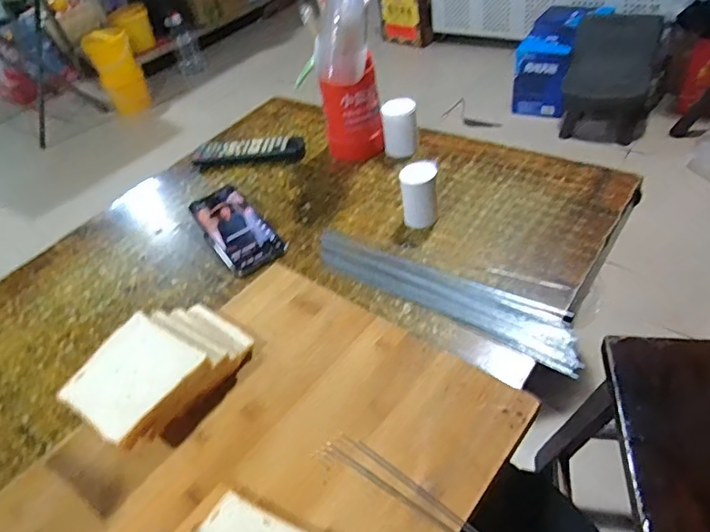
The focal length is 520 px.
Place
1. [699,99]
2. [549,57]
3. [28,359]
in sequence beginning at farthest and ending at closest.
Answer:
[549,57] → [699,99] → [28,359]

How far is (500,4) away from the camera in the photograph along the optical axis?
1.991 m

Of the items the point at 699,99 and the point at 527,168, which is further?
the point at 699,99

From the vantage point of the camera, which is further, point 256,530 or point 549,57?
point 549,57

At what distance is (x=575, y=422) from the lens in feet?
3.063

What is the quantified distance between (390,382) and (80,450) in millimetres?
296

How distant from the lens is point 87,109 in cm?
235.5

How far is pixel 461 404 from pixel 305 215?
1.180ft

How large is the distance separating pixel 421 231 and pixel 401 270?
72 mm

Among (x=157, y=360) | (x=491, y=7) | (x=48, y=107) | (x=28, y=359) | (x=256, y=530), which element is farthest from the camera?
(x=48, y=107)

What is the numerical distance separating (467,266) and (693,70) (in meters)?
1.210

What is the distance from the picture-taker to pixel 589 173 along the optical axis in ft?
2.242

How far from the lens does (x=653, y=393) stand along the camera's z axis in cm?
73.3

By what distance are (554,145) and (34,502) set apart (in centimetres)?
171.5

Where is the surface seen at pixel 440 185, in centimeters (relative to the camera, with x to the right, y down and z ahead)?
(11.7, -11.0, 71.4)

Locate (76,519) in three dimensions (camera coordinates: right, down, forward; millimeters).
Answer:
(-235, 214, 439)

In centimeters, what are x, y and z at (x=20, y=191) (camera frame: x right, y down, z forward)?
(-135.4, -30.0, 210.7)

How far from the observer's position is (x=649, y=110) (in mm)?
1537

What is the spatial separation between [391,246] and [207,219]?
0.841 ft

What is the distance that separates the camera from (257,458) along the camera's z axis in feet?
1.493

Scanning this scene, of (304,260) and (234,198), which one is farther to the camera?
(234,198)

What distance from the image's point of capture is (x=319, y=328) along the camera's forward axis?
549mm

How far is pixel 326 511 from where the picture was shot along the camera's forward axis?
416 millimetres
